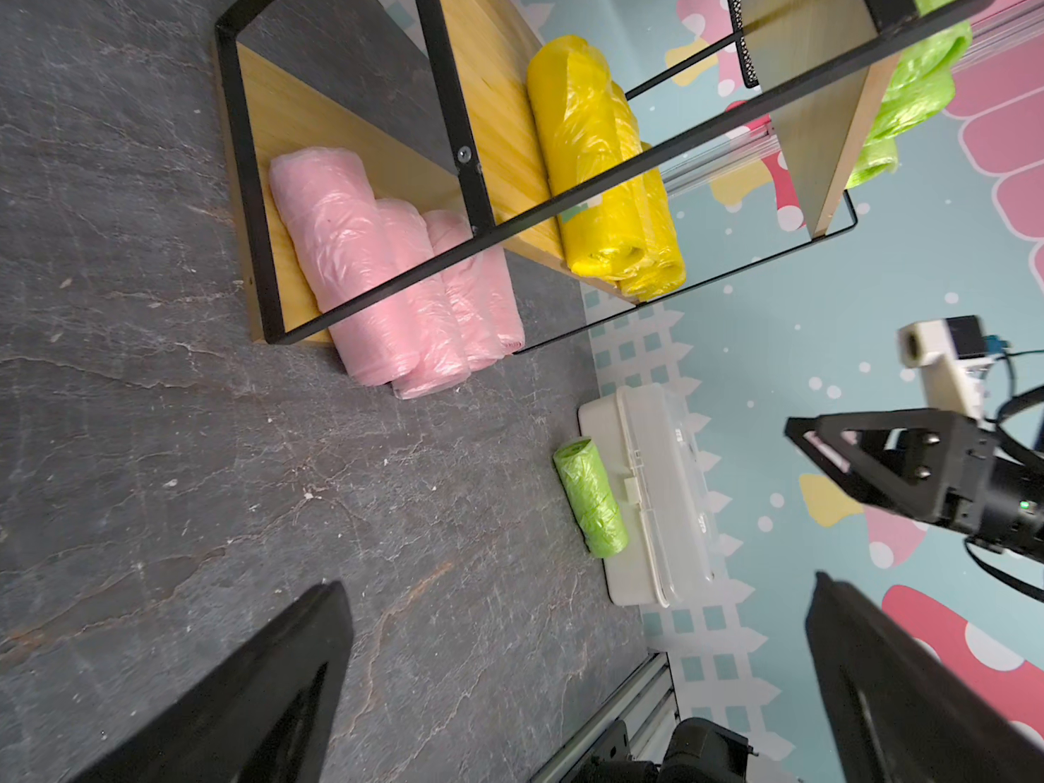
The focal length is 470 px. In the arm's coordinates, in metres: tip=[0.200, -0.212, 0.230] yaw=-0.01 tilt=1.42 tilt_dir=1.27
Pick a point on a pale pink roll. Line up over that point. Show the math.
Pale pink roll: pixel (323, 195)
Spot straight below the gripper: (40, 716)
Gap right in the picture: about -0.035 m, after correcting for the viewing angle (in raw pixels, the point is right of the landing spot)
Gap up in the picture: about 0.240 m
Picture right, in the arm's axes = (cos(yaw), sin(yaw)) = (cos(-0.01), sin(-0.01)) = (1.000, -0.010)
Picture up, in the arm's axes = (-sin(yaw), cos(yaw)) = (0.010, 1.000)
Move = gap right * picture right + gap up * picture up = -0.035 * (1.000, -0.010) + 0.240 * (0.010, 1.000) = (-0.033, 0.240) m
Target = tip + move = (0.200, -0.212) + (-0.033, 0.240) = (0.167, 0.028) m
Length of the move = sqrt((-0.033)^2 + 0.240^2) = 0.242 m
Lined up before moving (within 0.02 m)? 0.242 >= 0.02, so no
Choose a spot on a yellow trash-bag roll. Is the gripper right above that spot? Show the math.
Yellow trash-bag roll: pixel (568, 69)
Spot straight below the gripper: (40, 716)
Gap right in the picture: about -0.012 m, after correcting for the viewing angle (in raw pixels, the point is right of the landing spot)
Gap up in the picture: about 0.272 m
Picture right, in the arm's axes = (cos(yaw), sin(yaw)) = (cos(-0.01), sin(-0.01)) = (1.000, -0.010)
Picture up, in the arm's axes = (-sin(yaw), cos(yaw)) = (0.010, 1.000)
Move = gap right * picture right + gap up * picture up = -0.012 * (1.000, -0.010) + 0.272 * (0.010, 1.000) = (-0.009, 0.272) m
Target = tip + move = (0.200, -0.212) + (-0.009, 0.272) = (0.191, 0.060) m
Length of the move = sqrt((-0.009)^2 + 0.272^2) = 0.272 m
Lined up (within 0.02 m)? 0.272 >= 0.02, so no
